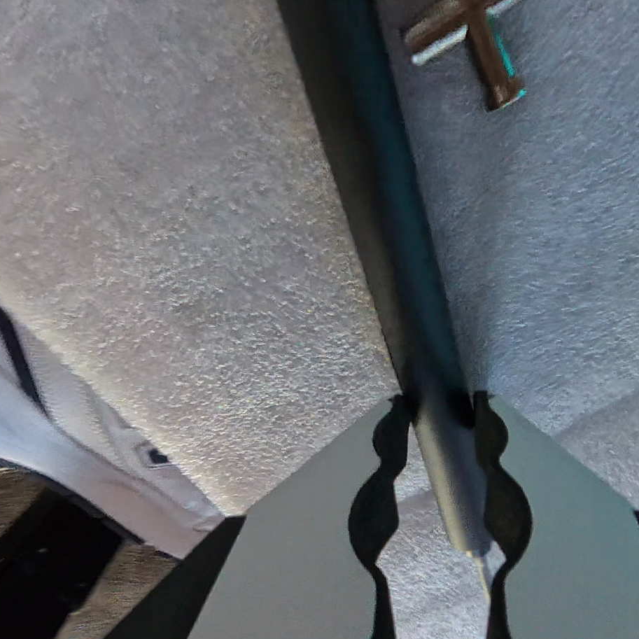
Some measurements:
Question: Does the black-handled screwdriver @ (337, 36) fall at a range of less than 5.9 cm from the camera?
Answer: no

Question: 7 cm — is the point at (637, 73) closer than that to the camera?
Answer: no

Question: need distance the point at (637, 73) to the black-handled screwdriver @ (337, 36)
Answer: Roughly 6 cm.

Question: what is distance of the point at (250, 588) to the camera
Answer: Maybe 8 cm.

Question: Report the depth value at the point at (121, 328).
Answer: It's roughly 16 cm from the lens.

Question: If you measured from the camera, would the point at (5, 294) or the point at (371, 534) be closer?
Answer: It's the point at (371, 534).

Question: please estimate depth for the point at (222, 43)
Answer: 13 cm, roughly.

